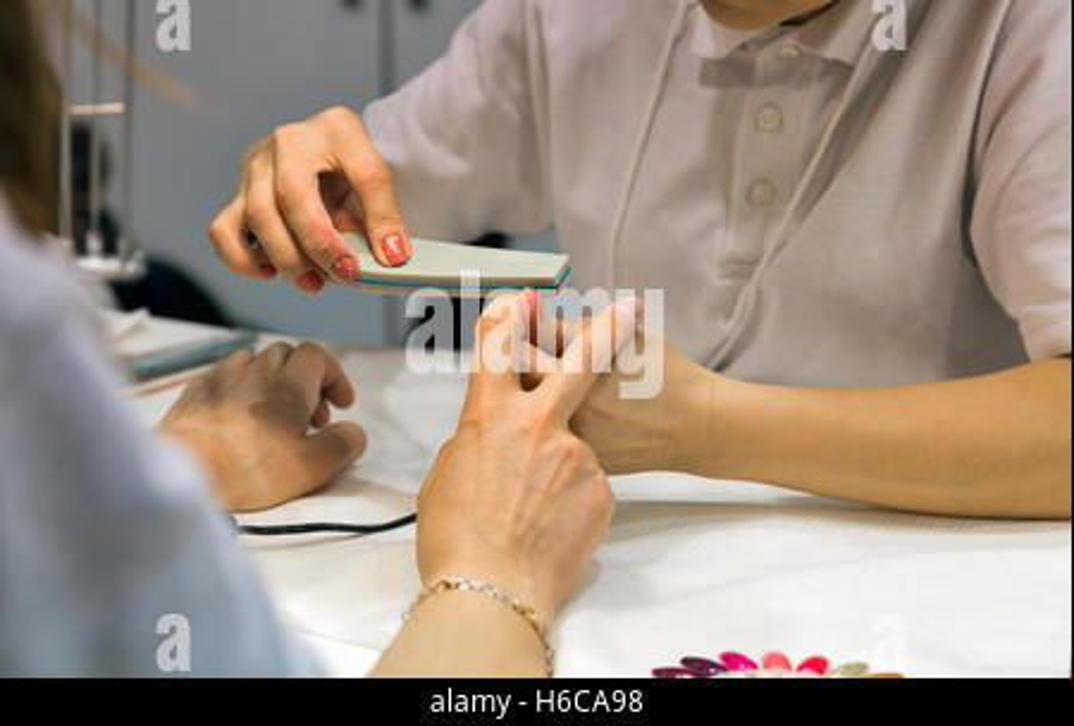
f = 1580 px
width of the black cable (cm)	0.6
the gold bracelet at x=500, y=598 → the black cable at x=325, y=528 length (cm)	16.8
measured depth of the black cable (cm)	93.5
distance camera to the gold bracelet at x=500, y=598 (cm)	80.6
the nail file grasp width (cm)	2.8
